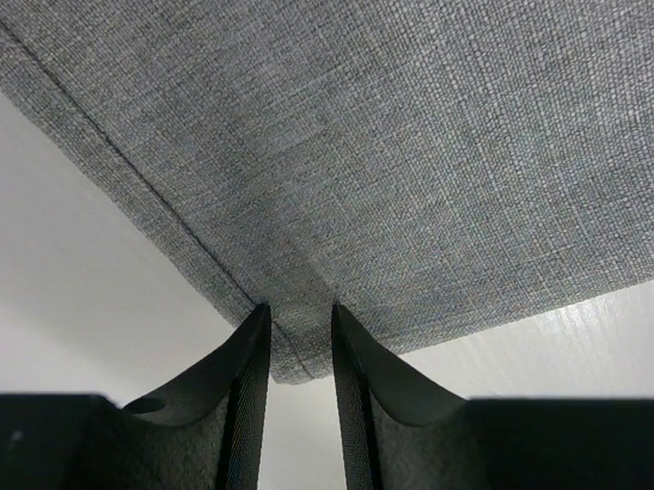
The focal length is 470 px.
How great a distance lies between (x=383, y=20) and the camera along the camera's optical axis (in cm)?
9.5

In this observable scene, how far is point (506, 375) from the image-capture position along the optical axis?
0.176m

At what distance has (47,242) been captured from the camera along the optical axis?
13.1 centimetres

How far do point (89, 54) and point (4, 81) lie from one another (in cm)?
2.1

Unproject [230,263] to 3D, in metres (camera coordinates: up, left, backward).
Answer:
(-0.005, 0.028, -0.136)

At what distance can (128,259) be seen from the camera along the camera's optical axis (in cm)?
13.6

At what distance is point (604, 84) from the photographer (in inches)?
4.09

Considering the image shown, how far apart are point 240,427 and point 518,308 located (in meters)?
0.103

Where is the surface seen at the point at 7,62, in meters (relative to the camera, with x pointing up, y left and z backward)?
(0.039, 0.068, -0.098)

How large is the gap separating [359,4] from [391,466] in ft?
0.271

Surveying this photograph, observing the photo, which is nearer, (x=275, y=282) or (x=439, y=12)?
(x=439, y=12)

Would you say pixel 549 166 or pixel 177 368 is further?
pixel 177 368

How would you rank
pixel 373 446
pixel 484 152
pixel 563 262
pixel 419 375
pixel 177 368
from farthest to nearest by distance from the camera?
pixel 177 368
pixel 563 262
pixel 484 152
pixel 419 375
pixel 373 446

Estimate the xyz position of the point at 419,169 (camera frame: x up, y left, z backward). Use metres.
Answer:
(0.019, -0.022, -0.117)

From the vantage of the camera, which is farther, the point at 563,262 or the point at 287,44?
the point at 563,262

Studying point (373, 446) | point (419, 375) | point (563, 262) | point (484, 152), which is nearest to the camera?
point (373, 446)

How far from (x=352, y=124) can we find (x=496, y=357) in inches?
4.17

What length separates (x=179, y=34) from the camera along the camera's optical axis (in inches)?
3.77

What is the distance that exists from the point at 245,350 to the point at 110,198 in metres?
0.056

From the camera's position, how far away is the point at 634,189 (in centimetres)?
12.1

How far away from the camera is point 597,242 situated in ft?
0.431

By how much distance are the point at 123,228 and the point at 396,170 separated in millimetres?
76

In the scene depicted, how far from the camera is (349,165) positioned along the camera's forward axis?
0.116 m
